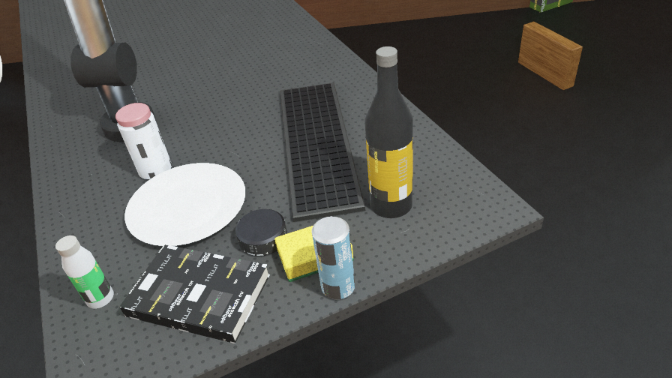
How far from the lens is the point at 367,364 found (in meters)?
1.618

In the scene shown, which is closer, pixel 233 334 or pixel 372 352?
pixel 233 334

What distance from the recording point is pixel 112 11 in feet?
5.786

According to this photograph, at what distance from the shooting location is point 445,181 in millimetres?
1008

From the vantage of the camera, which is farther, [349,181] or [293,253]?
[349,181]

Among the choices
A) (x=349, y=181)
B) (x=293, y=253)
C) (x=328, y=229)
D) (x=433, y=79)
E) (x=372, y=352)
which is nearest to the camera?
(x=328, y=229)

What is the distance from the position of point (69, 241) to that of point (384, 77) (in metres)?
0.519

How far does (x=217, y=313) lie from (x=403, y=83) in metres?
2.164

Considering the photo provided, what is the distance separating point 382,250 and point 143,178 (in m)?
0.514

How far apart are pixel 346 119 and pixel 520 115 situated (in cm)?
153.7

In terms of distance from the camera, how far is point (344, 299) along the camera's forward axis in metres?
0.830

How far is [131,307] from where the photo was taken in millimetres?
823

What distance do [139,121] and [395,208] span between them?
0.496m

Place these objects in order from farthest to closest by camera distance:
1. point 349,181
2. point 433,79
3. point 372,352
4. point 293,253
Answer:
point 433,79 > point 372,352 > point 349,181 > point 293,253

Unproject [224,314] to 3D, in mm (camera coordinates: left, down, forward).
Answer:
(164, 185, 798)

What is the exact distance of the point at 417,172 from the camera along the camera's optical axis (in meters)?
1.036

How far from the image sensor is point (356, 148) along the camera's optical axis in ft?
3.636

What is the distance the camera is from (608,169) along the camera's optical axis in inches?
84.86

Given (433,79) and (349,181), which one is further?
(433,79)

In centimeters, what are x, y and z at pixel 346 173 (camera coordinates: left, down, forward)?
(-1.9, -2.9, 102.5)

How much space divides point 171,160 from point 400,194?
19.97 inches

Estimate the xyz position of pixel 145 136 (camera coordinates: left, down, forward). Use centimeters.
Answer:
(35.9, -10.0, 102.0)

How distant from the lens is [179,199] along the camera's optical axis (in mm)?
1032
